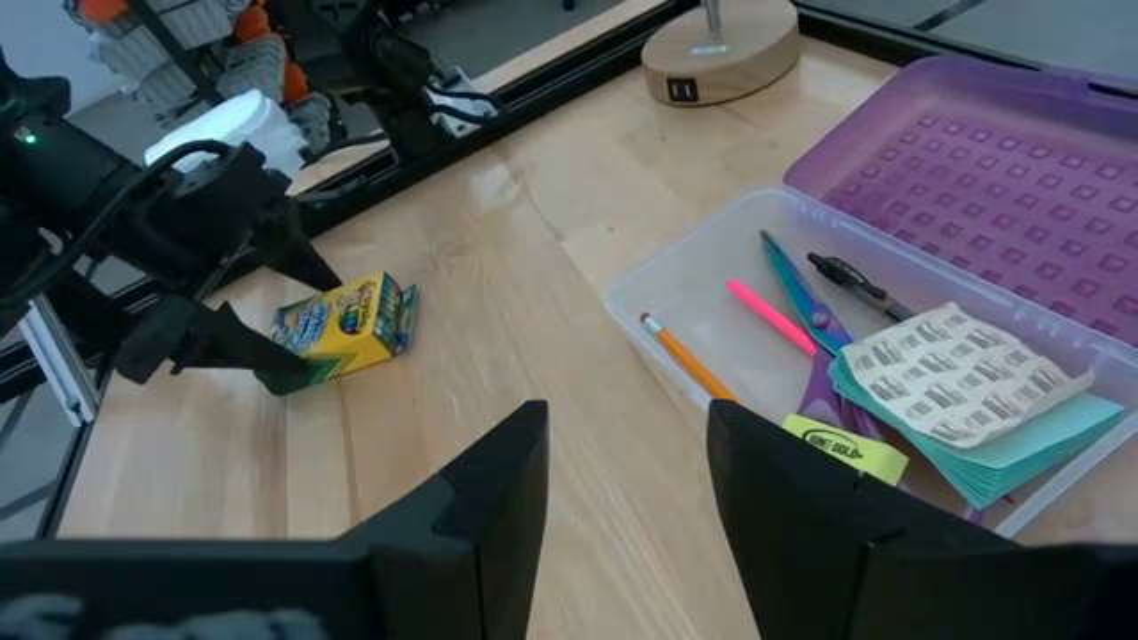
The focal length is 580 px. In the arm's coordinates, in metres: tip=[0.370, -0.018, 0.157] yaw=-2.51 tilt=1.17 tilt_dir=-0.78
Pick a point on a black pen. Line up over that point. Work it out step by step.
Black pen: at (850, 283)
Going straight down, the gripper lands: below the image
Offset right in the image ≈ 0.092 m
Offset up in the image ≈ 0.173 m
Image right, in the arm's axes = (cos(yaw), sin(yaw)) = (cos(-2.51), sin(-2.51)) = (-0.807, -0.590)
Image up, in the arm's axes = (-sin(yaw), cos(yaw)) = (0.590, -0.807)
Move = offset right × image right + offset up × image up = 0.092 × (-0.807, -0.590) + 0.173 × (0.590, -0.807) = (0.028, -0.194) m
Target = tip + move = (0.370, -0.018) + (0.028, -0.194) = (0.398, -0.212) m
Length of the move = √(0.028² + (-0.194)²) = 0.196 m
Lined up to begin with (within 0.02 m)? 0.196 ≥ 0.02, so no
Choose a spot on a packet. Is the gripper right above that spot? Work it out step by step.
Packet: at (969, 400)
Going straight down, the gripper lands: below the image
Offset right in the image ≈ 0.106 m
Offset up in the image ≈ 0.075 m
Image right, in the arm's axes = (cos(yaw), sin(yaw)) = (cos(-2.51), sin(-2.51)) = (-0.807, -0.590)
Image up, in the arm's axes = (-sin(yaw), cos(yaw)) = (0.590, -0.807)
Move = offset right × image right + offset up × image up = 0.106 × (-0.807, -0.590) + 0.075 × (0.590, -0.807) = (-0.041, -0.123) m
Target = tip + move = (0.370, -0.018) + (-0.041, -0.123) = (0.329, -0.141) m
Length of the move = √((-0.041)² + (-0.123)²) = 0.130 m
Lined up (within 0.02 m)? 0.130 ≥ 0.02, so no
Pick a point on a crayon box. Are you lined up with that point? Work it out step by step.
Crayon box: at (349, 320)
Going straight down, the gripper lands: below the image
Offset right in the image ≈ -0.231 m
Offset up in the image ≈ 0.228 m
Image right, in the arm's axes = (cos(yaw), sin(yaw)) = (cos(-2.51), sin(-2.51)) = (-0.807, -0.590)
Image up, in the arm's axes = (-sin(yaw), cos(yaw)) = (0.590, -0.807)
Move = offset right × image right + offset up × image up = -0.231 × (-0.807, -0.590) + 0.228 × (0.590, -0.807) = (0.321, -0.048) m
Target = tip + move = (0.370, -0.018) + (0.321, -0.048) = (0.691, -0.066) m
Length of the move = √(0.321² + (-0.048)²) = 0.325 m
Lined up (within 0.02 m)? 0.325 ≥ 0.02, so no
